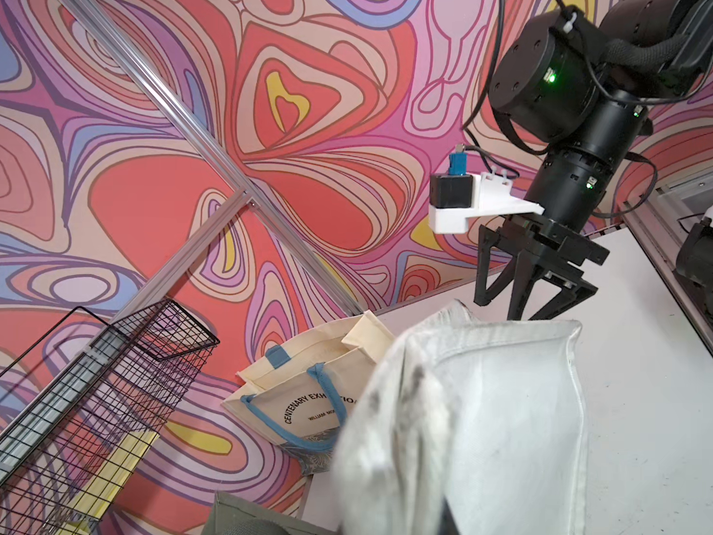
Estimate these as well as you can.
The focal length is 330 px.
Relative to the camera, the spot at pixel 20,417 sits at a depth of 43.4 cm.
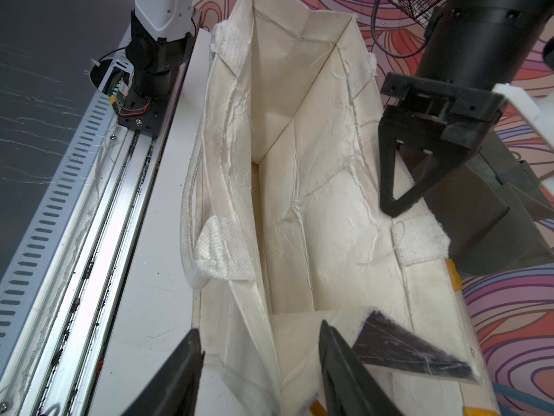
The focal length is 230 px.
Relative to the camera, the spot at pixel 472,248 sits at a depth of 34.2 cm.
